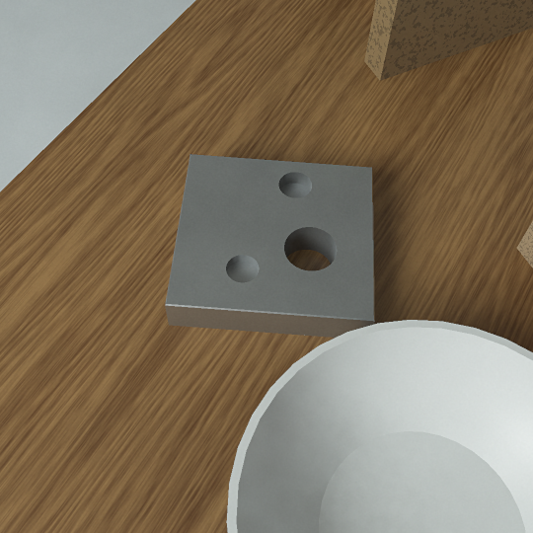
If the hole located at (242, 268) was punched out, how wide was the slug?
14 mm

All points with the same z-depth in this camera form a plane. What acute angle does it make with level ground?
32 deg

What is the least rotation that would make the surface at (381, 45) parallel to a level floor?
90 deg

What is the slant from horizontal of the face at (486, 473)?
0 deg

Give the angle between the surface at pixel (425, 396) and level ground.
40 deg

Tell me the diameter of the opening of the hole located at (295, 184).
15 mm

